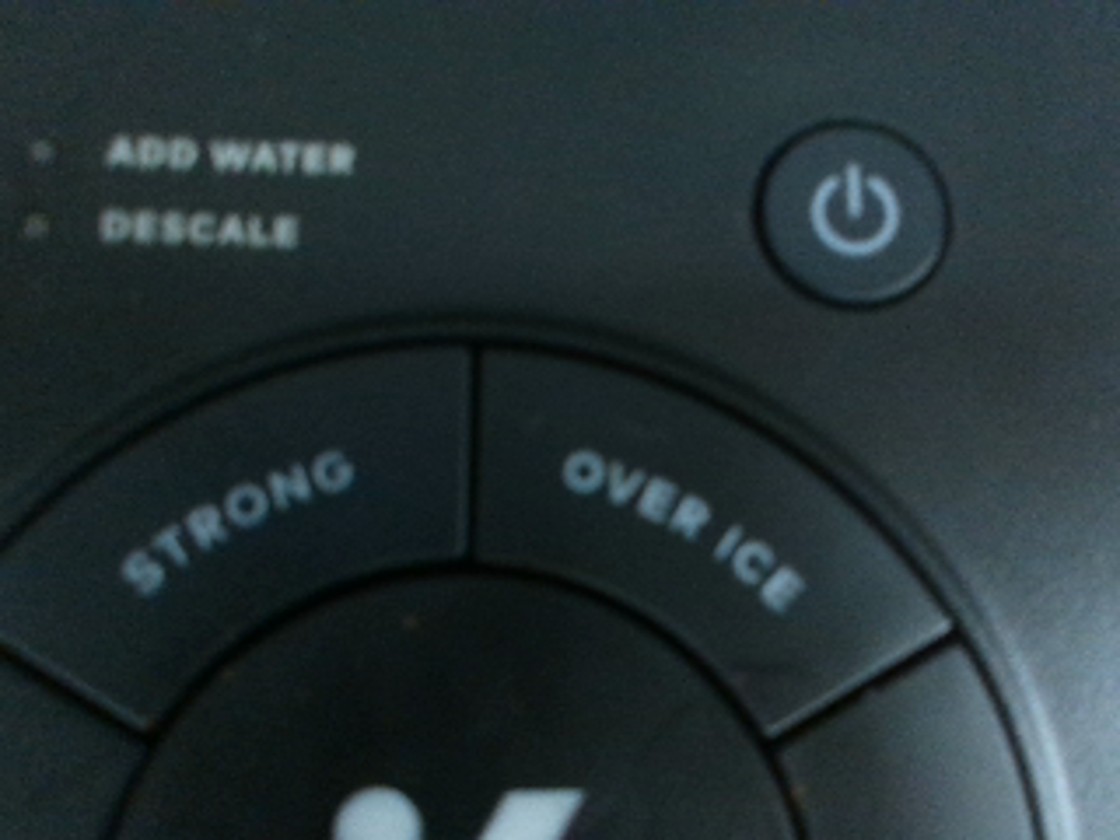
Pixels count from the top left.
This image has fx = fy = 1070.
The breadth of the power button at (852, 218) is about 1.2 centimetres.
